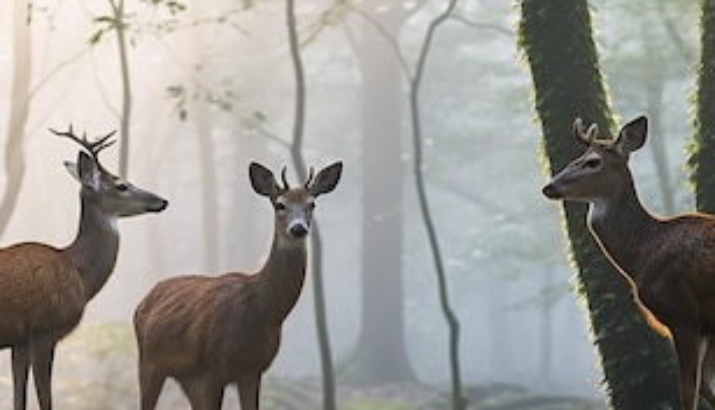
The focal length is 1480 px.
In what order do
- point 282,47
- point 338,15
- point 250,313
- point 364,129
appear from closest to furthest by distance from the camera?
point 250,313 → point 338,15 → point 364,129 → point 282,47

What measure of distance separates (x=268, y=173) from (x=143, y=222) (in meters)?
57.4

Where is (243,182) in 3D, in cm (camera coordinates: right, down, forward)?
(-362, -70, 4714)

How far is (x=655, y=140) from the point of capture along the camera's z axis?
1190 inches

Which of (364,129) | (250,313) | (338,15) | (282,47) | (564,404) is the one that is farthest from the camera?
(282,47)

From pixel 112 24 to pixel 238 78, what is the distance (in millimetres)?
27436

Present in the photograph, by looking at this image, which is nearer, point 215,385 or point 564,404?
point 215,385

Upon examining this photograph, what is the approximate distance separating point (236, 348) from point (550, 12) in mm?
3433

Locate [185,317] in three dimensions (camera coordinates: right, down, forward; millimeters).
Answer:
(-1345, 882, 11570)

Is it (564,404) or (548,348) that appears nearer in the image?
(564,404)

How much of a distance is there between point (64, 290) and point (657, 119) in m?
22.9

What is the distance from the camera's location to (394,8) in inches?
1438

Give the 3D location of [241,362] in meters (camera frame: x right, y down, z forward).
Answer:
(-0.88, 1.19, 11.21)

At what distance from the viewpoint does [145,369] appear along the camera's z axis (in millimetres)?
11823

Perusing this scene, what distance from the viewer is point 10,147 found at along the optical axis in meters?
25.7

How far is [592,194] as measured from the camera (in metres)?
9.90

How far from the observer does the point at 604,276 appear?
10.7m

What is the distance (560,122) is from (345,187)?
4890 centimetres

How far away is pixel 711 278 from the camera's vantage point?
29.0ft

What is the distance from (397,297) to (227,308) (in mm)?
24067

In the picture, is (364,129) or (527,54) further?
(364,129)

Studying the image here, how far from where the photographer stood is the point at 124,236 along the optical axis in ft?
237

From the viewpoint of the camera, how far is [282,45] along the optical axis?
45521 millimetres
